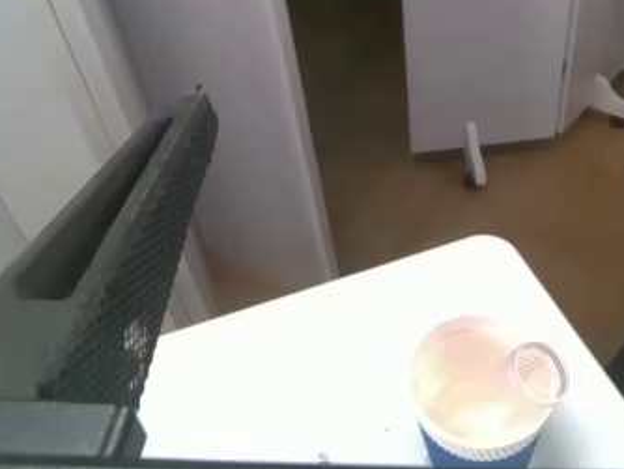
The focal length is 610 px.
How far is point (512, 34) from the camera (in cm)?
145.5
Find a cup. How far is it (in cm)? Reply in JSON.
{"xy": [488, 376], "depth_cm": 31.2}
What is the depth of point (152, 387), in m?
0.411
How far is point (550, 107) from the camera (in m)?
1.593
